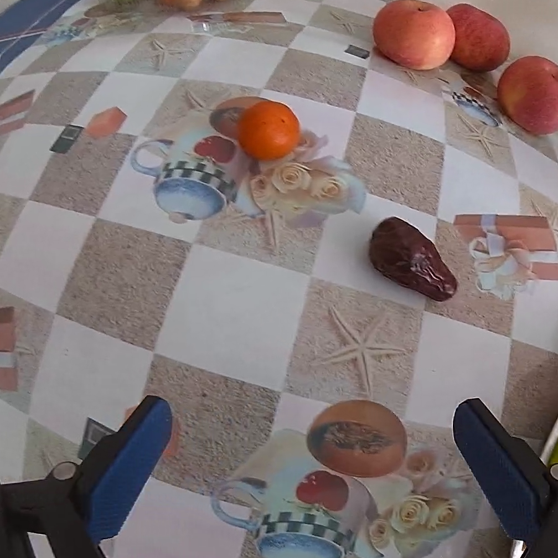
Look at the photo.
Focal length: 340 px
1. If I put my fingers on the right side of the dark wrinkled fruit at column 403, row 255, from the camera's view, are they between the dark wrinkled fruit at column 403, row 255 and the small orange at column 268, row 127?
no
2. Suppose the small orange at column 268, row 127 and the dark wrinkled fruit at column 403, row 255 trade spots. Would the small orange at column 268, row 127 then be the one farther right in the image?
yes
